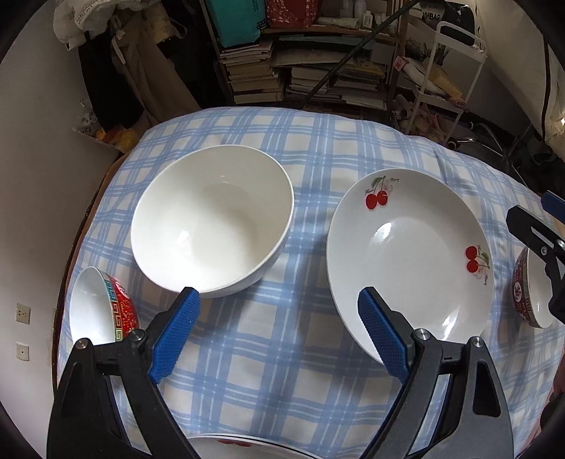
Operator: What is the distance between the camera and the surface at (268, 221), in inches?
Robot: 7 inches
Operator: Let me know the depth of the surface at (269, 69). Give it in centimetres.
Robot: 66 centimetres
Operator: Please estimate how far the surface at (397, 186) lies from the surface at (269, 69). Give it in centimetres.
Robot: 74 centimetres
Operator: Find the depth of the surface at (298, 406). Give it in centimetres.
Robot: 14 centimetres
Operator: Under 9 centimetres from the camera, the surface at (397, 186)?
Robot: No
